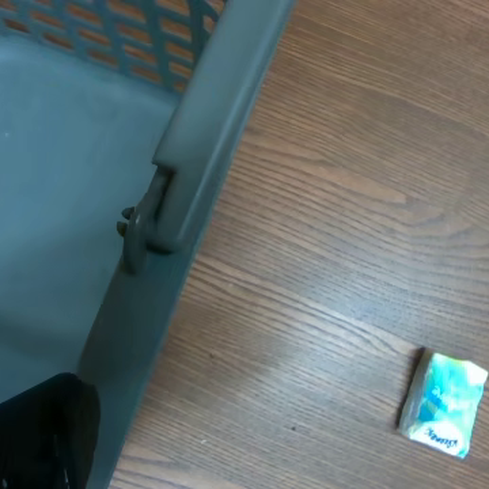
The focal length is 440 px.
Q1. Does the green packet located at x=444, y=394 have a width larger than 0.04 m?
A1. Yes.

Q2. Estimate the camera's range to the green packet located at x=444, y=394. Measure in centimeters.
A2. 35.2 cm.

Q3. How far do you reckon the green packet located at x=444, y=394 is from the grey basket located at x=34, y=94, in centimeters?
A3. 42.7 cm.

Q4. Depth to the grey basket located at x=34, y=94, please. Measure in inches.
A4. 14.9 in.

